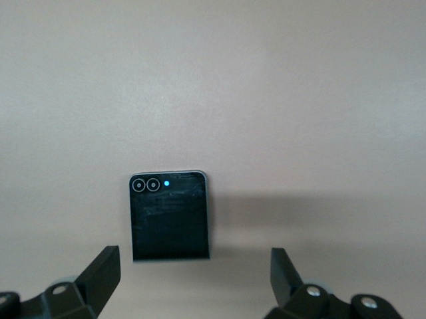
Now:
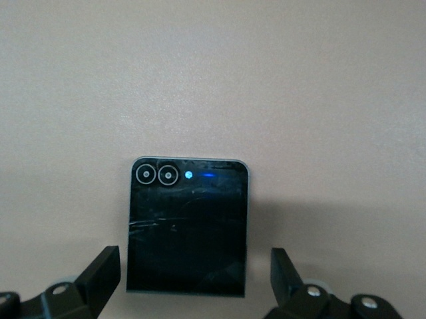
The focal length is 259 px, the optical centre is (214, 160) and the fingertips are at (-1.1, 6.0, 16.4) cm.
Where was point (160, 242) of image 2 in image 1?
[152, 229]
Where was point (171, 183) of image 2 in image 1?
[155, 189]
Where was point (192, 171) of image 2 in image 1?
[169, 181]
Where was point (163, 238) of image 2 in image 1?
[154, 226]
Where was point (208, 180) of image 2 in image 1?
[179, 186]
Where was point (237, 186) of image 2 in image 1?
[199, 188]
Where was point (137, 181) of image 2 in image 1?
[133, 190]
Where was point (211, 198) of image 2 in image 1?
[182, 197]
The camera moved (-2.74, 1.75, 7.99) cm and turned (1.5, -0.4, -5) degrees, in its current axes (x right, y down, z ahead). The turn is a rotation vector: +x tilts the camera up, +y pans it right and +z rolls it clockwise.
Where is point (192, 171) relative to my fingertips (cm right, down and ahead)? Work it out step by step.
In image 1: (169, 181)
Lens distortion: small
Without the rotation = (169, 181) rotated by (-1.5, 0.4, 5) degrees = (169, 184)
Parallax in x = 169 - 192 = -23 px
Pixels from centre = 169 - 214 = -45 px
Depth = (focal length * move right - pixels from centre * move ahead) / parallax = (259 * (-2.74) - (-45) * 7.99) / (-23) = (-709.66 - (-359.55)) / (-23) = -350.11 / (-23) = 15.2 cm
Right of the camera = (x - centre x) * depth / focal length = (192 - 214) * 15.2 / 259 = -1.3 cm
Down from the camera = (y - centre y) * depth / focal length = (171 - 160) * 15.2 / 259 = 0.6 cm
Offset = (right, down, depth) - fingertips = (-1.3, 0.6, 15.2) - (-1.1, 6.0, 16.4) = (-0.2, -5.4, -1.2) cm
Is that point where the fingertips would close? no
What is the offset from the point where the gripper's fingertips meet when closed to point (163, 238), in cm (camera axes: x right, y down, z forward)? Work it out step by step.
In image 1: (154, 226)
Lens distortion: small
Without the rotation = (154, 226) rotated by (-1.5, 0.4, 5) degrees = (150, 228)
Parallax in x = 150 - 163 = -13 px
Pixels from centre = 150 - 214 = -64 px
Depth = (focal length * move right - pixels from centre * move ahead) / parallax = (259 * (-2.74) - (-64) * 7.99) / (-13) = (-709.66 - (-511.36)) / (-13) = -198.3 / (-13) = 15.3 cm
Right of the camera = (x - centre x) * depth / focal length = (163 - 214) * 15.3 / 259 = -3.0 cm
Down from the camera = (y - centre y) * depth / focal length = (238 - 160) * 15.3 / 259 = 4.6 cm
Offset = (right, down, depth) - fingertips = (-3.0, 4.6, 15.3) - (-1.1, 6.0, 16.4) = (-1.9, -1.4, -1.1) cm
Is that point where the fingertips would close? maybe
